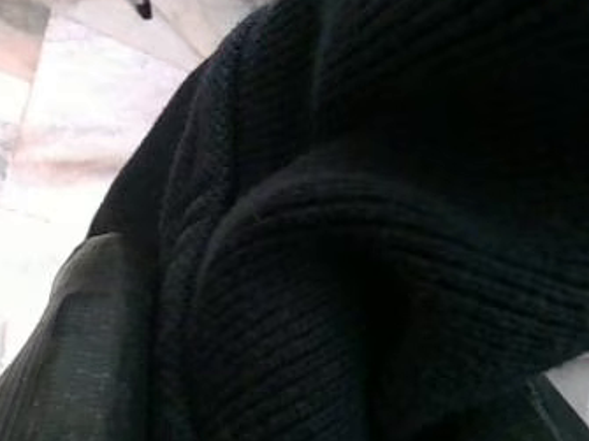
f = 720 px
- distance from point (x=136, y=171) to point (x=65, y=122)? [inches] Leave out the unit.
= 43.8
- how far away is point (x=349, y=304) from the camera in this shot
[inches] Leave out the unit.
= 2.4
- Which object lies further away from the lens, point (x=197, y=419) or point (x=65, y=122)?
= point (x=65, y=122)
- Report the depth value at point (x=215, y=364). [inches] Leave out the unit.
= 2.4
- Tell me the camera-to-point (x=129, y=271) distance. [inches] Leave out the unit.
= 2.9
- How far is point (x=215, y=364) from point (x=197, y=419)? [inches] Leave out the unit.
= 0.2
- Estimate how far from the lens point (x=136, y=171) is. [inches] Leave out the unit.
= 4.0
